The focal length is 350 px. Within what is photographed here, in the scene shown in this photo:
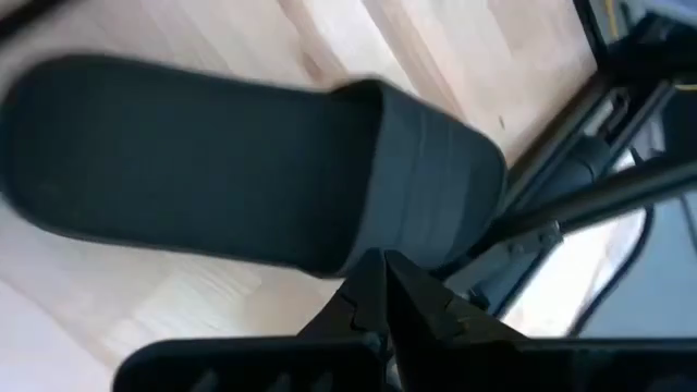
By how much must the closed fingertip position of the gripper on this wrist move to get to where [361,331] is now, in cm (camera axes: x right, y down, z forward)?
(-0.8, 0.3, -5.0)

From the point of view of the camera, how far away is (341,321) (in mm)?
63

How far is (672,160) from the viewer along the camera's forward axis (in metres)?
0.212

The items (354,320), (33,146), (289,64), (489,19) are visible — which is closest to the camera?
(354,320)

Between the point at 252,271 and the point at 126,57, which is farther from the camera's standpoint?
the point at 252,271

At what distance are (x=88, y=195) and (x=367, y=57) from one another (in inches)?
6.75

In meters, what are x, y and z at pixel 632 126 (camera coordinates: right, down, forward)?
(0.259, -0.067, 0.322)

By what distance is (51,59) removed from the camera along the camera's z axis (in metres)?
0.154

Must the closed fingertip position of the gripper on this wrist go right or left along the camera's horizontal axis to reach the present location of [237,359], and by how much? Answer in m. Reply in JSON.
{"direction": "left", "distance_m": 0.021}

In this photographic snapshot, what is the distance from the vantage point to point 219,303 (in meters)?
0.202

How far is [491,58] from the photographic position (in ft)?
0.890

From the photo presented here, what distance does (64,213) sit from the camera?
151mm

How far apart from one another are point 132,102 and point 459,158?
0.166 meters

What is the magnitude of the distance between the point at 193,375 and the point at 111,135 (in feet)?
0.513

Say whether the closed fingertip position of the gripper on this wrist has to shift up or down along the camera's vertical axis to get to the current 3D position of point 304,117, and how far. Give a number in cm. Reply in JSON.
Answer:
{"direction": "up", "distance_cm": 6.1}

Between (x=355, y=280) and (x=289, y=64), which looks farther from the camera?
(x=289, y=64)

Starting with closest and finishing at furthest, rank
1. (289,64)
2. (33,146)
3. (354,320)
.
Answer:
(354,320) < (33,146) < (289,64)

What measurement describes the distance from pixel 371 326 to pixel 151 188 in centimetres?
14.1

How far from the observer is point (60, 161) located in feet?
0.490

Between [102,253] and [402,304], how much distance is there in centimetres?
16.5

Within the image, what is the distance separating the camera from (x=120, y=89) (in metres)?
0.155

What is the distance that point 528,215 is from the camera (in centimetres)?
25.0

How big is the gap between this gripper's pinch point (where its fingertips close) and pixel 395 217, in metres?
0.073

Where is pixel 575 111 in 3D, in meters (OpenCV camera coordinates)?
(0.196, -0.077, 0.306)

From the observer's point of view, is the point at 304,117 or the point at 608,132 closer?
the point at 304,117

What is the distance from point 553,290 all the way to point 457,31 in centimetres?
26.7

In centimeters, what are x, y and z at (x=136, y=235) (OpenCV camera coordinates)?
(-9.9, 1.7, 16.2)
